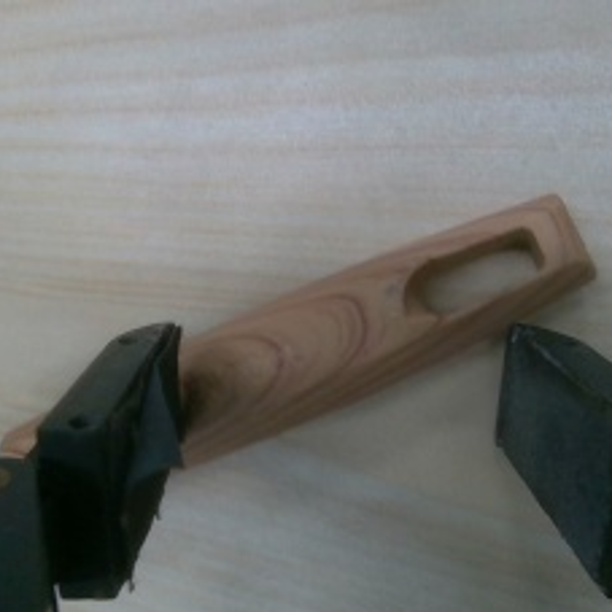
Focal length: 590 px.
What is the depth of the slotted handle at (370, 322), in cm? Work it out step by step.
Physical size ≈ 2.5 cm
Edges: (346, 267), (396, 380)
Size in the image = √((396 - 346)² + (380 - 267)²) = 124 px
Depth = focal length · physical size / size in the image = 590 · 2.5 / 124 = 11.9 cm
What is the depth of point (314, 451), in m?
0.128
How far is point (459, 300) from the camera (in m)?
0.117
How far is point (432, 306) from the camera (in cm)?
11.8
